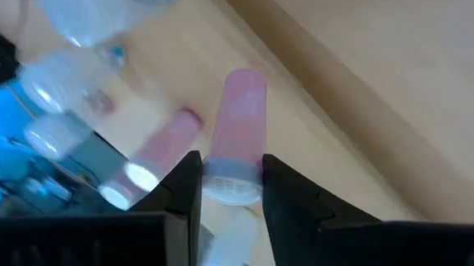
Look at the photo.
### Width of the pink bottle please. Report lengths in millimeters. A rough figure will do. Leave out the unit.
21

